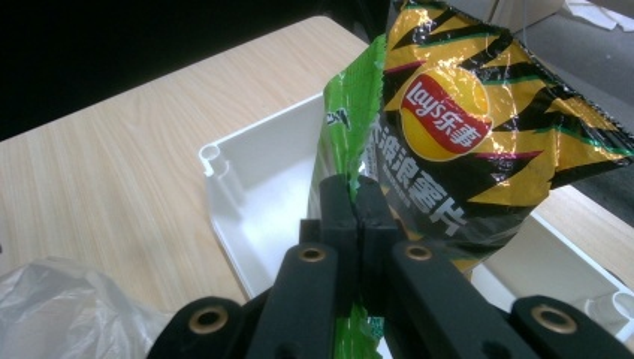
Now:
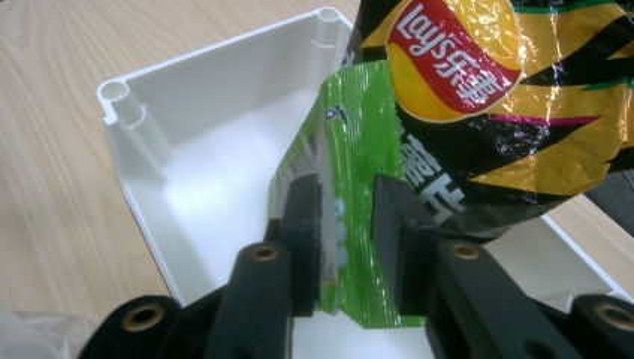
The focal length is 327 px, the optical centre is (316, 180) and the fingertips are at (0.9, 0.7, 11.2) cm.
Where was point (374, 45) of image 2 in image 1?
[392, 109]
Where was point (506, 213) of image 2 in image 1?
[496, 222]
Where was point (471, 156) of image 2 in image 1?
[466, 183]
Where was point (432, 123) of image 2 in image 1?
[436, 161]
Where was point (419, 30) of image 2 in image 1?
[421, 99]
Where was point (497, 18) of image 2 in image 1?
[471, 89]
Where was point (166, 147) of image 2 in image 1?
[241, 192]
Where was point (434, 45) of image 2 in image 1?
[432, 108]
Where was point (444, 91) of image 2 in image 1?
[442, 139]
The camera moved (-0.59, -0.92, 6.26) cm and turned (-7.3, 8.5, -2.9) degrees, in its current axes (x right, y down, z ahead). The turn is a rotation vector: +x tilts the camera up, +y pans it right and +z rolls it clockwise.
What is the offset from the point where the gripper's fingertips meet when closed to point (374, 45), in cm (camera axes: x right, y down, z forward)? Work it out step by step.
Match in image 1: (392, 109)
Lens distortion: small
Corrected for the turn = (392, 109) rotated by (7.3, -8.5, 2.9) degrees = (349, 69)
Parallax in x = 349 - 374 = -25 px
Pixels from centre = 349 - 316 = 33 px
Depth = (focal length * move right - pixels from centre * move ahead) / parallax = (327 * (-0.59) - 33 * 6.26) / (-25) = (-192.93 - 206.58) / (-25) = -399.51 / (-25) = 16.0 cm
Right of the camera = (x - centre x) * depth / focal length = (374 - 316) * 16.0 / 327 = 2.8 cm
Down from the camera = (y - centre y) * depth / focal length = (45 - 180) * 16.0 / 327 = -6.6 cm
From the fingertips = (right, down, depth) - fingertips = (2.8, -6.6, 16.0) - (0.9, 0.7, 11.2) = (1.9, -7.3, 4.8) cm
Between the fingers? no
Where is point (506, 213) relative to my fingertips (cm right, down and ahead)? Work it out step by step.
Match in image 1: (496, 222)
Lens distortion: small
Corrected for the turn = (496, 222) rotated by (7.3, -8.5, 2.9) degrees = (435, 186)
Parallax in x = 435 - 506 = -71 px
Pixels from centre = 435 - 316 = 119 px
Depth = (focal length * move right - pixels from centre * move ahead) / parallax = (327 * (-0.59) - 119 * 6.26) / (-71) = (-192.93 - 744.94) / (-71) = -937.87 / (-71) = 13.2 cm
Right of the camera = (x - centre x) * depth / focal length = (506 - 316) * 13.2 / 327 = 7.7 cm
Down from the camera = (y - centre y) * depth / focal length = (213 - 180) * 13.2 / 327 = 1.3 cm
From the fingertips = (right, down, depth) - fingertips = (7.7, 1.3, 13.2) - (0.9, 0.7, 11.2) = (6.8, 0.6, 2.0) cm
Between the fingers? no
